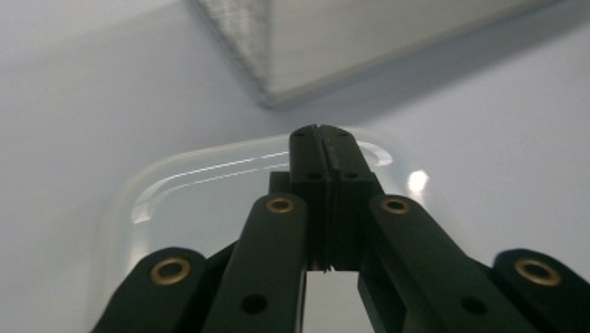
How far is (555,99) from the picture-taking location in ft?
0.863

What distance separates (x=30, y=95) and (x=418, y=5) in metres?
0.312

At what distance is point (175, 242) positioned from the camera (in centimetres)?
17.7

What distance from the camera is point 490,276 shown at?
62mm

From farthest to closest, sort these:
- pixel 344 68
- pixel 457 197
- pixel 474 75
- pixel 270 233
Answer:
1. pixel 474 75
2. pixel 344 68
3. pixel 457 197
4. pixel 270 233

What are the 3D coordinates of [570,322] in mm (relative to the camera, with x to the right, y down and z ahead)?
(41, 23, 50)

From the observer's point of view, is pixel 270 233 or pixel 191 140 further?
pixel 191 140

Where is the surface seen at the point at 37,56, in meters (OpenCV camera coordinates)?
(-0.189, -0.081, 0.242)

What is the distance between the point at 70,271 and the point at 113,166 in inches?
2.45

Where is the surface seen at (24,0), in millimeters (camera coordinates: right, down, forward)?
(-226, -139, 276)

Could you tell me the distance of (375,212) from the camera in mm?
74

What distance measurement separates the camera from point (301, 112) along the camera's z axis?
0.234m

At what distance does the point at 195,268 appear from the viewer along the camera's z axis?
62 millimetres

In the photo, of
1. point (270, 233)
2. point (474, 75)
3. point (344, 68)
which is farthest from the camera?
point (474, 75)

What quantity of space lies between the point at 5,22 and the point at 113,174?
18.0cm

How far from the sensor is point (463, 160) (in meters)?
0.223

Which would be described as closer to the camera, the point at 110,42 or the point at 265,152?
the point at 265,152

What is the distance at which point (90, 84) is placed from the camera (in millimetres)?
232

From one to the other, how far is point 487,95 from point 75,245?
29.4cm

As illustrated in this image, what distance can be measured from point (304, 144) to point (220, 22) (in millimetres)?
199

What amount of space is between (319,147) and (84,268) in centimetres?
14.0

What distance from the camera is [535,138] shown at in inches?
9.39
